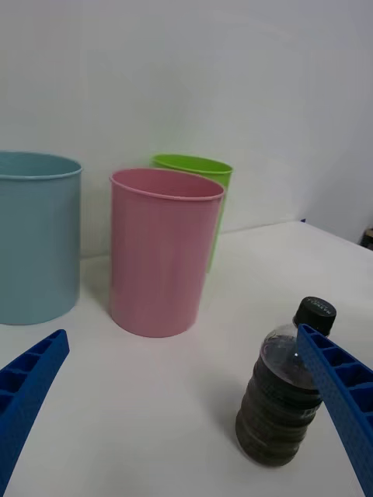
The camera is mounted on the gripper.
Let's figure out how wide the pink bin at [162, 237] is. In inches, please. About 5.5 inches across.
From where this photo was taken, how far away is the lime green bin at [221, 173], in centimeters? Close to 55.5 centimeters.
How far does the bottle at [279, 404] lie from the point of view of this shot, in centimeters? It's about 27.5 centimeters away.
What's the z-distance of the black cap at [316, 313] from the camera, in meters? I'd say 0.251 meters.
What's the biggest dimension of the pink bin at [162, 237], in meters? 0.266 meters, roughly.
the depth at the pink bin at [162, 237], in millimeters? 387 millimeters.
